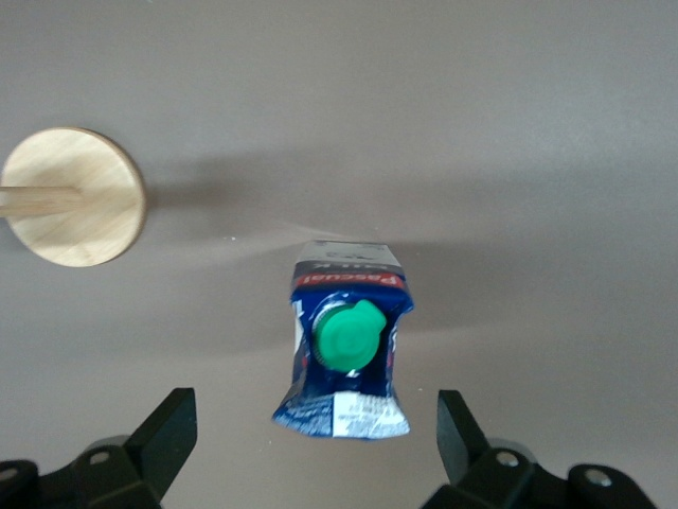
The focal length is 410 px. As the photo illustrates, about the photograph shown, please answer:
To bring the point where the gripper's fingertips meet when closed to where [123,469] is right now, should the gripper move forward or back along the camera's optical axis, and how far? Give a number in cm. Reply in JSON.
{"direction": "back", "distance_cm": 6.5}

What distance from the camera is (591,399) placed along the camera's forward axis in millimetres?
420

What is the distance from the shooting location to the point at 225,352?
1.327 ft

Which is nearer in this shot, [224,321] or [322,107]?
[322,107]

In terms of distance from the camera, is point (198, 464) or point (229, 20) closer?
point (229, 20)

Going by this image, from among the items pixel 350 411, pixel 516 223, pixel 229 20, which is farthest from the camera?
pixel 516 223

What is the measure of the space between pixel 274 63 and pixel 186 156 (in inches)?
4.48

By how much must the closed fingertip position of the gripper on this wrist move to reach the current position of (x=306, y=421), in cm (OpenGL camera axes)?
(-0.7, -1.7, -3.6)

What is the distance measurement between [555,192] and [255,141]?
28.0 cm

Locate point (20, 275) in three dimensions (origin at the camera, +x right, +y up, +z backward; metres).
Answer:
(-0.306, -0.015, -0.387)

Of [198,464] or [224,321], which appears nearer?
[224,321]

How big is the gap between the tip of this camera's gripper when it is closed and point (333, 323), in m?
0.044

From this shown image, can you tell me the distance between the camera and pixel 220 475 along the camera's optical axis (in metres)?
0.429

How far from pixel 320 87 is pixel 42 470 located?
1.563ft

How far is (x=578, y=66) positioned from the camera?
0.361 metres

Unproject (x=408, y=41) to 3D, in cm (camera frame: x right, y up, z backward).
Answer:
(5.8, 18.9, -35.6)

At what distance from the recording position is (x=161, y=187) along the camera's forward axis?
14.74 inches

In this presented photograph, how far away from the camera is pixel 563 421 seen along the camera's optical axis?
0.424 m

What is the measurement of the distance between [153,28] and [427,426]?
0.454m

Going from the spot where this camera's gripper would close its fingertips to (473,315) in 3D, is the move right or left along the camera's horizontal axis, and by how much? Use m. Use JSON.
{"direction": "right", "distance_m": 0.138}

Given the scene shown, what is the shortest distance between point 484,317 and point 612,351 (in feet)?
0.454

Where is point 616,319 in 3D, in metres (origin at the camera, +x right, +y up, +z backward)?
(0.272, -0.060, -0.404)

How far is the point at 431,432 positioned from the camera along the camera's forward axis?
424 millimetres

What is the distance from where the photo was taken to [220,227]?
1.253 ft

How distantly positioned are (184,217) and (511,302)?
32.2 cm

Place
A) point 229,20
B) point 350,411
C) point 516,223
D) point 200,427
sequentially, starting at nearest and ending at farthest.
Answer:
point 350,411 → point 229,20 → point 516,223 → point 200,427

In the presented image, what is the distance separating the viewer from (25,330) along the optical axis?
0.396 metres
